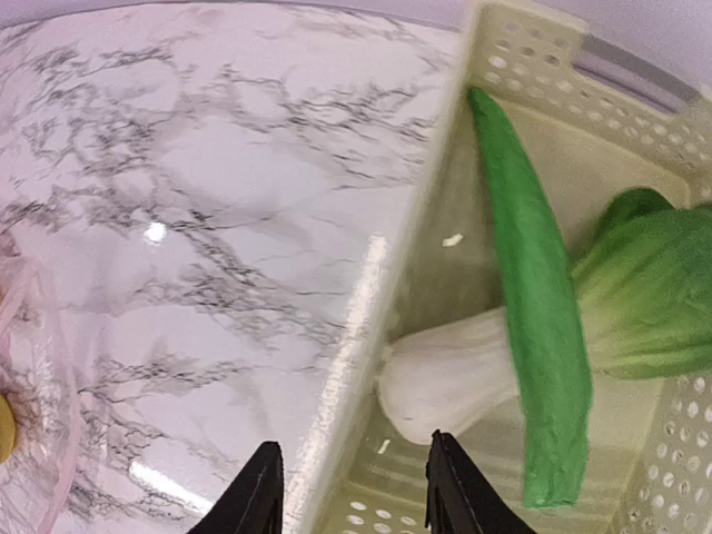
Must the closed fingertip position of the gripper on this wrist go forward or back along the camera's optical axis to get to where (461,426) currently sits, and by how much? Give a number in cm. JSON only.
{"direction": "forward", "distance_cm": 6.2}

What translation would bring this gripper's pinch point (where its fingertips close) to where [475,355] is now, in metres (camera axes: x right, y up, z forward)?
(0.055, 0.012, 0.064)

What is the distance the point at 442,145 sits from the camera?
0.493ft

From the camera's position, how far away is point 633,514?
0.162 meters

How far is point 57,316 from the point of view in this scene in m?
0.247

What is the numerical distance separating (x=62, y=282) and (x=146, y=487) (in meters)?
0.173

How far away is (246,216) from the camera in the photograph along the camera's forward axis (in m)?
0.239

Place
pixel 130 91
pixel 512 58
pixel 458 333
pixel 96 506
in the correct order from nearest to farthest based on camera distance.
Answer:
pixel 458 333 < pixel 512 58 < pixel 96 506 < pixel 130 91

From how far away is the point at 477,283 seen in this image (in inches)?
8.49

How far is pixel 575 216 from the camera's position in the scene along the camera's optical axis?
0.214 m

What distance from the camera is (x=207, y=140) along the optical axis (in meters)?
0.253

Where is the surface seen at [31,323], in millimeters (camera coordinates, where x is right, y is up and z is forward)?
(-271, -50, 250)

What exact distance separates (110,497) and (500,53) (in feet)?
1.343

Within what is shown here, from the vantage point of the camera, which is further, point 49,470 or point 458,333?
point 49,470

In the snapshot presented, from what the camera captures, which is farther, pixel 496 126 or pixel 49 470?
pixel 49 470

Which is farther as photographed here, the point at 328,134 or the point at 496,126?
the point at 328,134

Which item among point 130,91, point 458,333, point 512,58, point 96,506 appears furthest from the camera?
point 130,91

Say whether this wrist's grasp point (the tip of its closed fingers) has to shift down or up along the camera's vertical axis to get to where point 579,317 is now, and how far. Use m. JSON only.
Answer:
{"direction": "up", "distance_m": 0.029}

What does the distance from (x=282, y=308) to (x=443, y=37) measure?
0.225 meters

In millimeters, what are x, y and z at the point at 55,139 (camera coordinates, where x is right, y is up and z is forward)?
(-277, 118, 278)

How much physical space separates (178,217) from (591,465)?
0.320 m

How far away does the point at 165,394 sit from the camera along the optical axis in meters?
0.227

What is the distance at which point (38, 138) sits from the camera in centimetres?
28.2

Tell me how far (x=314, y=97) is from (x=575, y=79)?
0.172m

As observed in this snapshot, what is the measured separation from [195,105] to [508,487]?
0.342m

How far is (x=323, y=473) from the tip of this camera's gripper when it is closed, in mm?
48

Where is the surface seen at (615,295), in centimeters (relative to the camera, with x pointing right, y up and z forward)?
(12.3, -1.4, 14.5)
